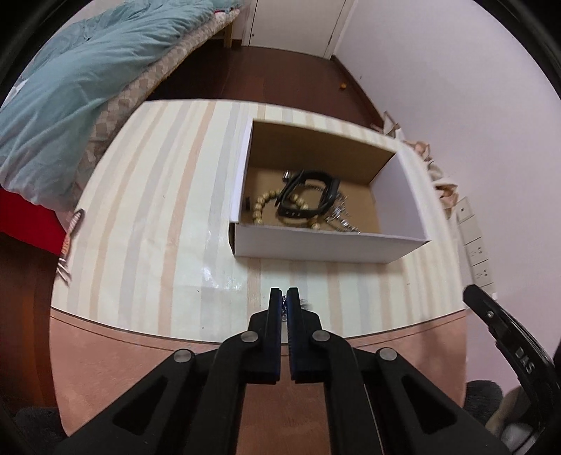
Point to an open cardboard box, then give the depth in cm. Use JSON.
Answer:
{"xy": [326, 243], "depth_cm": 17.3}

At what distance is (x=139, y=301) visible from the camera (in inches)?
6.47

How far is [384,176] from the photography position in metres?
0.24

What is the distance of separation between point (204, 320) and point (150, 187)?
16.2cm

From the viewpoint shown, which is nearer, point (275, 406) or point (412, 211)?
point (275, 406)

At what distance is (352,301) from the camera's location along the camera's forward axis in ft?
0.68

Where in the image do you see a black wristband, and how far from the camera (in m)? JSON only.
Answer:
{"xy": [309, 196], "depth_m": 0.249}

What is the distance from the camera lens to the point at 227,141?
26.2 cm

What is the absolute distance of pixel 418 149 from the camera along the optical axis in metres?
0.64

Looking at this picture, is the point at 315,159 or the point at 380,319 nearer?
the point at 380,319

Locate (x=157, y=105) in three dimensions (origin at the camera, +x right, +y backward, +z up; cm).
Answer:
(-21.6, -27.5, 23.0)

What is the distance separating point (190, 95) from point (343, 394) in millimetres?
1392

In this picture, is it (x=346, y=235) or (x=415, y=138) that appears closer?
(x=346, y=235)

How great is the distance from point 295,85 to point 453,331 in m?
1.55

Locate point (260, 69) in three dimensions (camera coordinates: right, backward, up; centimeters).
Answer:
(-16.2, -124.7, 125.7)

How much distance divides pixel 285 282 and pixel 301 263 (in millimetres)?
26

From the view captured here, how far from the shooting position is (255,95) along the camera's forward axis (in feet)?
3.50

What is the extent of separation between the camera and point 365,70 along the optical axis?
118.4cm

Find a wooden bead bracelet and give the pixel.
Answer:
(260, 205)

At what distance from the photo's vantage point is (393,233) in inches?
8.98
